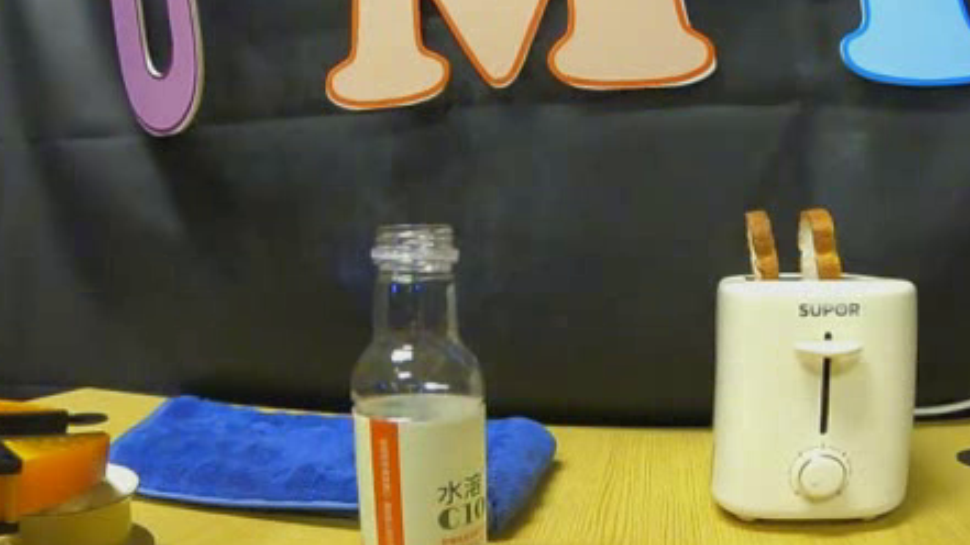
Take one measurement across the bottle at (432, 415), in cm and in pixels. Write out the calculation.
Actual size ≈ 6.0 cm
Edges: (352, 420), (484, 412)
Size in pixels = √((484 − 352)² + (420 − 412)²) = 132 px
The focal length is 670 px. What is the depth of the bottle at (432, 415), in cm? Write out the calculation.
Depth = focal length × actual size ÷ size in pixels = 670 × 6.0 ÷ 132 = 30.5 cm
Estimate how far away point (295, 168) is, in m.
0.628
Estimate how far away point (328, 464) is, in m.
0.442
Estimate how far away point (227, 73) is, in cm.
61.1
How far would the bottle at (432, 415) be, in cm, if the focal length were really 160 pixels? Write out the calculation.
Depth = focal length × actual size ÷ size in pixels = 160 × 6.0 ÷ 132 = 7.3 cm
